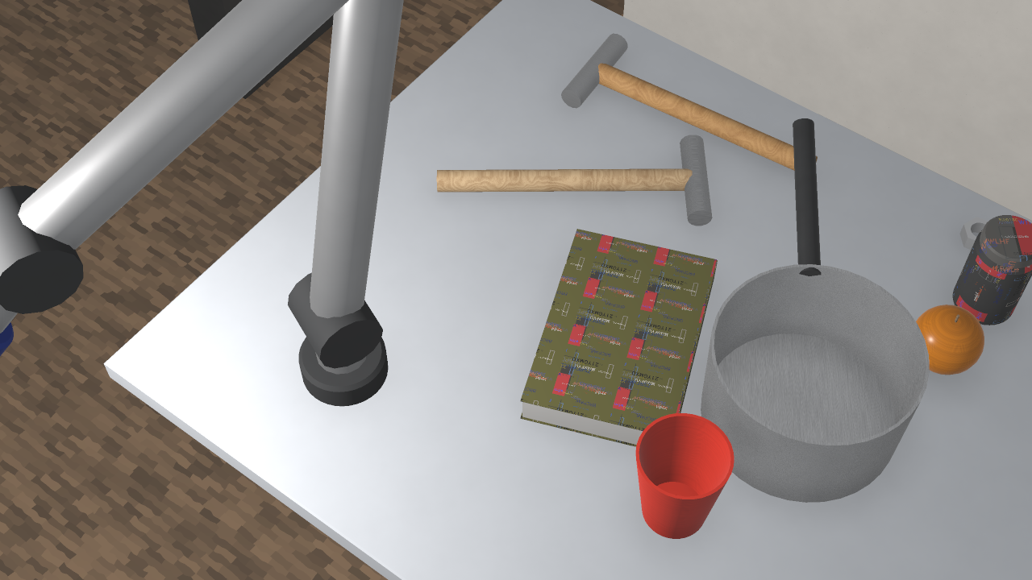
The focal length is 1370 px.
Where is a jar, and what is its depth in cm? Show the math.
Location: (996, 270)
Edges: (976, 318), (1021, 217)
Apparent size = √((1021 − 976)² + (318 − 217)²) = 111 px
Actual size ≈ 11.5 cm
Depth = focal length × actual size / apparent size = 1370 × 11.5 / 111 = 141.9 cm
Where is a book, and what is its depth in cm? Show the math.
Location: (618, 337)
Edges: (546, 321), (694, 357)
Apparent size = √((694 − 546)² + (357 − 321)²) = 152 px
Actual size ≈ 15.2 cm
Depth = focal length × actual size / apparent size = 1370 × 15.2 / 152 = 137.0 cm
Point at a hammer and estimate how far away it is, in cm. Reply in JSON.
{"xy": [598, 180], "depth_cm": 150.3}
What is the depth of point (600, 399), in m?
1.32
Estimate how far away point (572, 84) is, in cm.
158.4
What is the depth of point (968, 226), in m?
1.47
